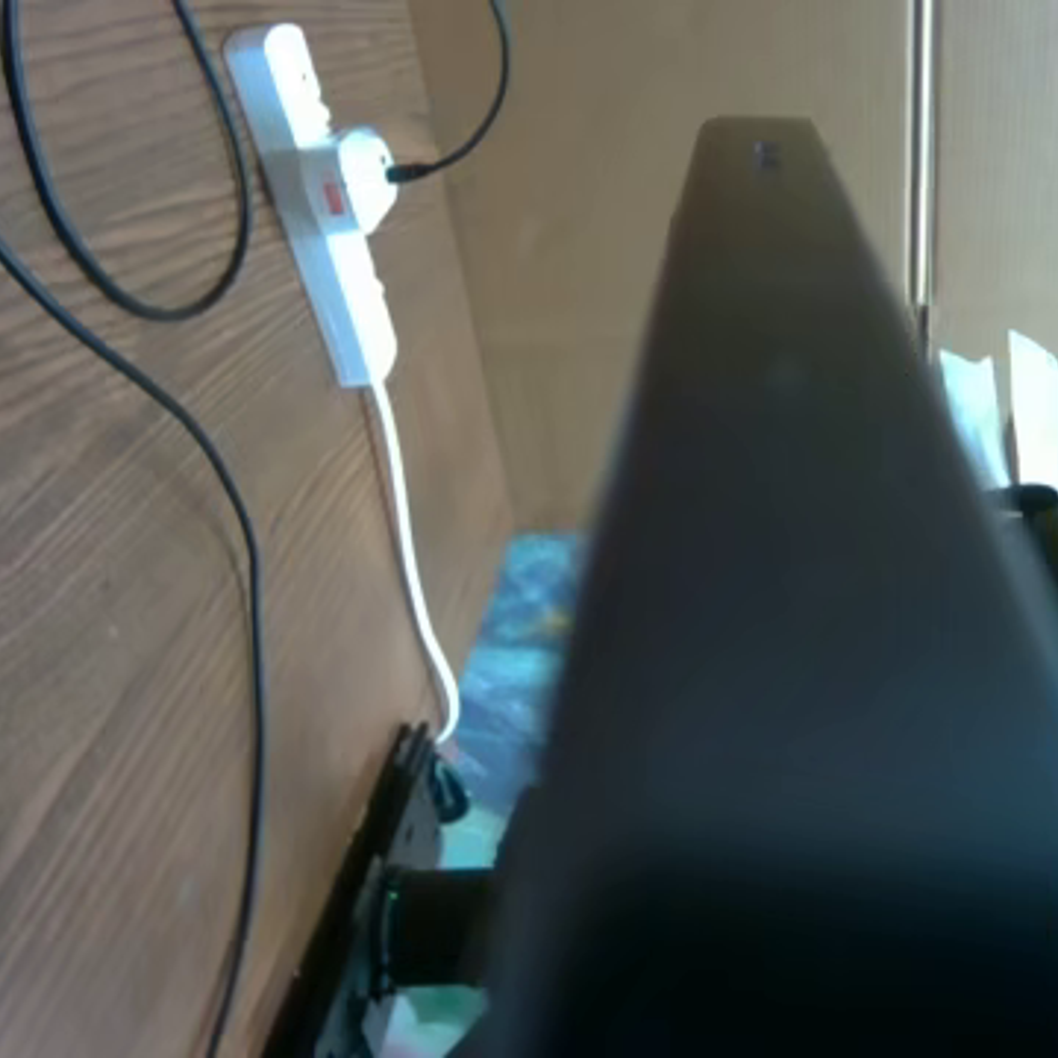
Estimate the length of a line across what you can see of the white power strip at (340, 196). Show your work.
Actual size ≈ 6.3 cm
Edges: (279, 217), (385, 182)
Size in pixels = sqrt((385 - 279)^2 + (217 - 182)^2) = 112 px
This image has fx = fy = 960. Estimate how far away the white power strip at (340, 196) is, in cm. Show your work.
Depth = focal length * actual size / size in pixels = 960 * 6.3 / 112 = 54.0 cm
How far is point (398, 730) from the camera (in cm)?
66.6
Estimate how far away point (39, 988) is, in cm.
32.0
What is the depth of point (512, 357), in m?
0.974
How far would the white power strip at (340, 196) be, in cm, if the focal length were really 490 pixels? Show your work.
Depth = focal length * actual size / size in pixels = 490 * 6.3 / 112 = 27.6 cm
